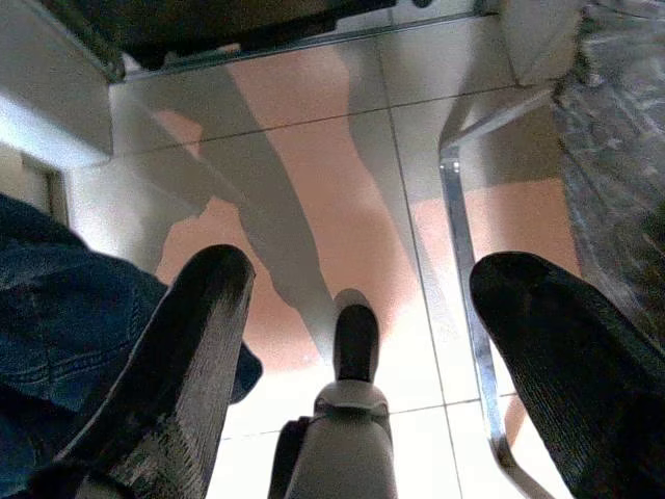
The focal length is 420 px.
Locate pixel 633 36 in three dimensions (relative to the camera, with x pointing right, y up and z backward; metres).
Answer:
(0.149, 0.102, -0.205)

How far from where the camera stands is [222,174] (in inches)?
27.56

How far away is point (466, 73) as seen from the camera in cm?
68.1

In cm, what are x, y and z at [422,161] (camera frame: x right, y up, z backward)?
(14.8, 13.4, -67.6)

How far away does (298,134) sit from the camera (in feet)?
2.278

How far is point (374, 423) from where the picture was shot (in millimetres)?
346

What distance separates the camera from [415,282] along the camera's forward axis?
0.660 meters

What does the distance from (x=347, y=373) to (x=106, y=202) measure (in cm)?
50.0

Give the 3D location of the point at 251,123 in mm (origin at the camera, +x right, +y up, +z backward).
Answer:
(-133, 204, -702)

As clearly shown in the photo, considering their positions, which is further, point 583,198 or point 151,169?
point 151,169

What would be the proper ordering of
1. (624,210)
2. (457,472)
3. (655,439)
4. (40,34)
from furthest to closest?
1. (457,472)
2. (40,34)
3. (624,210)
4. (655,439)

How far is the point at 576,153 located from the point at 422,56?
501 mm

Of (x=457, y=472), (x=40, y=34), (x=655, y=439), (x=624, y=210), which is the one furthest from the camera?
(x=457, y=472)

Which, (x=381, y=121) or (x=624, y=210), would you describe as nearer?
(x=624, y=210)

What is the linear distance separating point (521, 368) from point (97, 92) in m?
0.767

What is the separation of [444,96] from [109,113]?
0.557 metres

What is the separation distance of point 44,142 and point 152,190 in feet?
0.537

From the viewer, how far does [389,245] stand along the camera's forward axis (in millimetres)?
667

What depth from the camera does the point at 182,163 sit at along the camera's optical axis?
0.710 metres

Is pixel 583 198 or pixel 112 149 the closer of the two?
pixel 583 198

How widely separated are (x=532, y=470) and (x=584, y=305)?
2.249 feet

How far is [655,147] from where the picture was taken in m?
0.209

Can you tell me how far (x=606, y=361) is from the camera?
0.063 m
